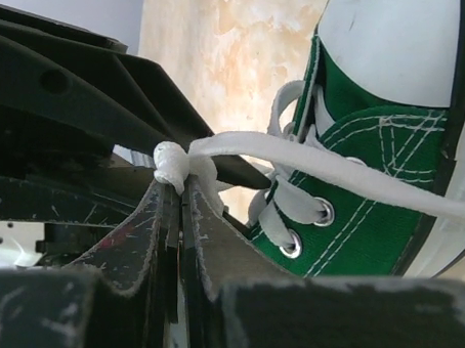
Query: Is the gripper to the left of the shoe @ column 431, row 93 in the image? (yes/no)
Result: yes
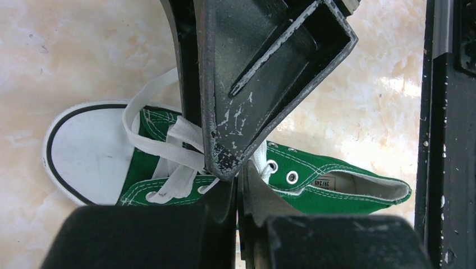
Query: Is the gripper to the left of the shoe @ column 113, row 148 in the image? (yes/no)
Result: no
